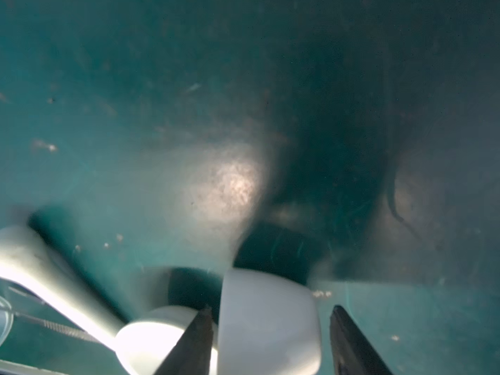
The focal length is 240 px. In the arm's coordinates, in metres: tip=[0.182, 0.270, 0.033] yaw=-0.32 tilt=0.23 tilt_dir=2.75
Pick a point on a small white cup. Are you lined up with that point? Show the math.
Small white cup: at (266, 334)
Spot straight below the gripper: (264, 319)
Gap right in the image: about 0.003 m
Gap up in the image: about 0.005 m (as if seen from straight overhead; perspective puts the point's pixel below the landing spot)
Image right, in the arm's axes = (cos(yaw), sin(yaw)) = (cos(-0.32), sin(-0.32)) = (0.949, -0.315)
Image up, in the arm's axes = (-sin(yaw), cos(yaw)) = (0.315, 0.949)
Move = gap right * image right + gap up * image up = 0.003 * (0.949, -0.315) + 0.005 * (0.315, 0.949) = (0.004, 0.004) m
Goal = tip + move = (0.182, 0.270) + (0.004, 0.004) = (0.186, 0.274) m
Length of the move = sqrt(0.004^2 + 0.004^2) = 0.006 m
Lined up (within 0.02 m)? 0.006 < 0.02, so yes
